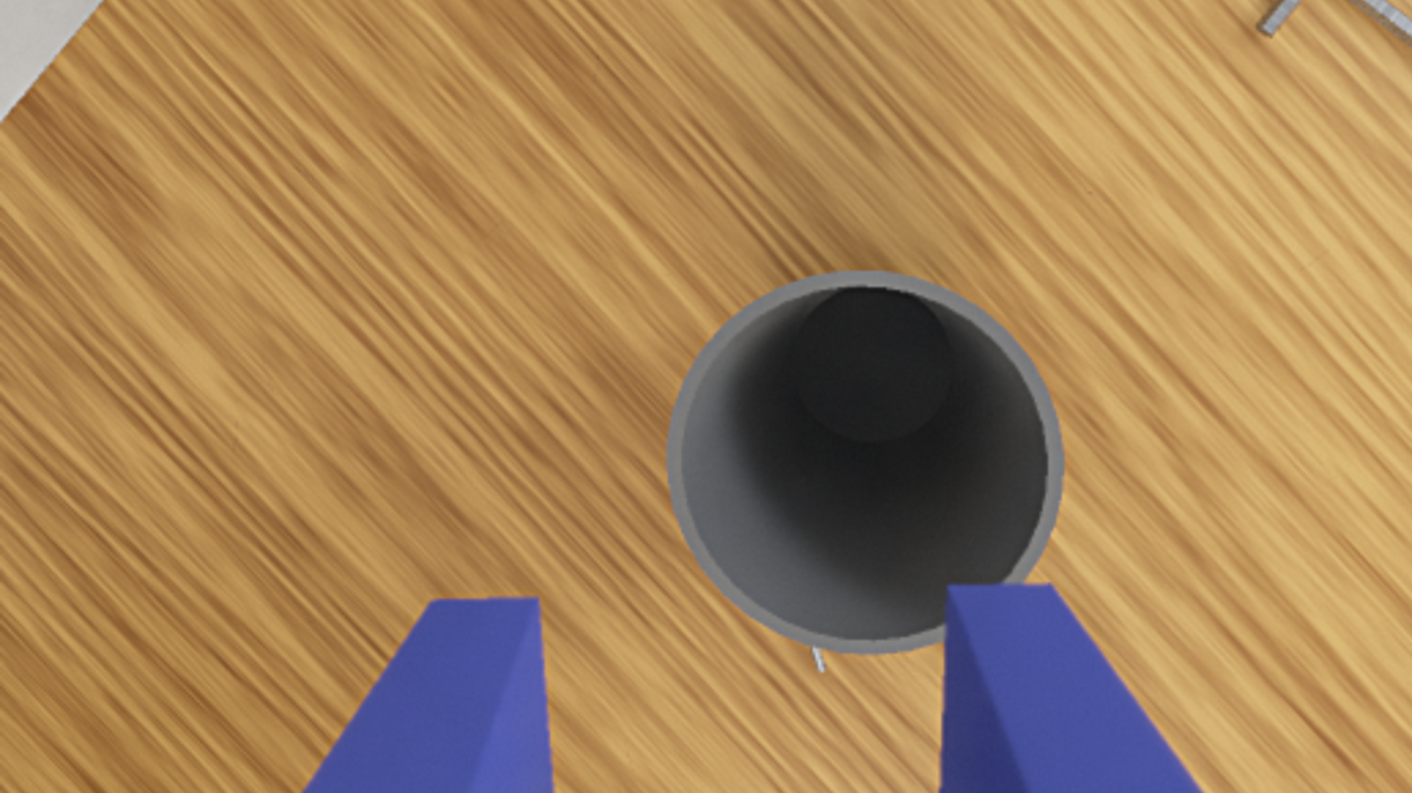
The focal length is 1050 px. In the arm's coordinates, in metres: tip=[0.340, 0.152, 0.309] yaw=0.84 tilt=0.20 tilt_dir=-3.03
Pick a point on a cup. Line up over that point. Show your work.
Cup: pixel (863, 460)
Going straight down, the gripper lands at: (846, 337)
Offset right in the picture ~ 0.005 m
Offset up in the picture ~ -0.033 m
Picture right, in the arm's axes = (cos(yaw), sin(yaw)) = (cos(0.84), sin(0.84)) = (0.667, 0.745)
Picture up, in the arm's axes = (-sin(yaw), cos(yaw)) = (-0.745, 0.667)
Move = offset right * picture right + offset up * picture up = 0.005 * (0.667, 0.745) + (-0.033) * (-0.745, 0.667) = (0.028, -0.018) m
Target = tip + move = (0.340, 0.152) + (0.028, -0.018) = (0.368, 0.134) m
Length of the move = sqrt(0.028**2 + (-0.018)**2) = 0.033 m
Lined up already (within 0.02 m)? 0.033 >= 0.02, so no
